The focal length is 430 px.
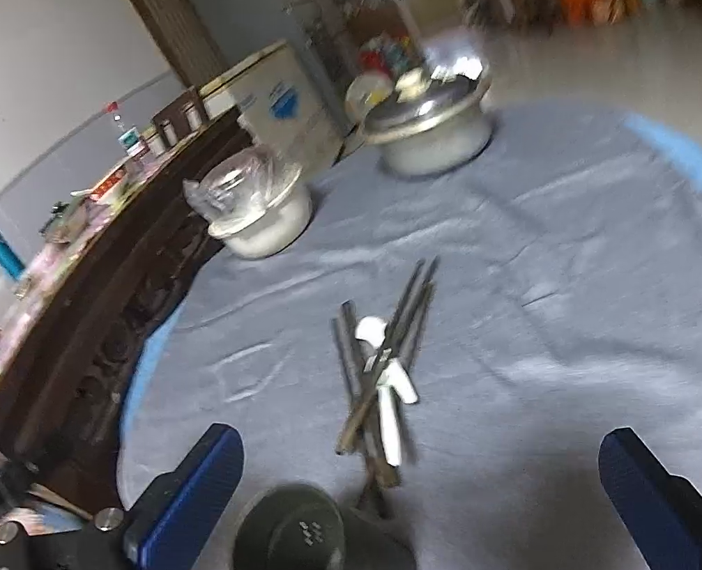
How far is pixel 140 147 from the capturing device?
1.071 meters

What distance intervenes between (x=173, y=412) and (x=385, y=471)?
1.114ft

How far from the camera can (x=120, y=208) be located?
735 mm

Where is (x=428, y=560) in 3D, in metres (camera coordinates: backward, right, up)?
(-0.246, 0.047, -0.189)

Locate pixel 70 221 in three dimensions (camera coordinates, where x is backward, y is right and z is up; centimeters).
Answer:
(-87.6, -69.1, 15.7)

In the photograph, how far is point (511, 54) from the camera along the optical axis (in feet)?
9.869

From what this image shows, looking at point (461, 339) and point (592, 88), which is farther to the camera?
point (592, 88)

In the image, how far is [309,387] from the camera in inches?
16.94

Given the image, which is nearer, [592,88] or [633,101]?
[633,101]

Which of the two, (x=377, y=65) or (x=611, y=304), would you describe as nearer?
(x=611, y=304)

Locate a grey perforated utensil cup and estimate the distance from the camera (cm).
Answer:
(291, 557), 23.0 cm

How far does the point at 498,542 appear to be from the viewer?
231mm

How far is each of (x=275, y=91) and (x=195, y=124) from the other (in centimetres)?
80.6

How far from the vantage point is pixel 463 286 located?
423 mm

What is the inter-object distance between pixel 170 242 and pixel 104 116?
5.174 feet

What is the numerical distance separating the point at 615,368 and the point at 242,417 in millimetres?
374

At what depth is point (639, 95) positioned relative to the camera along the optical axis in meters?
1.686

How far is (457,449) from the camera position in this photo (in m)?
0.300
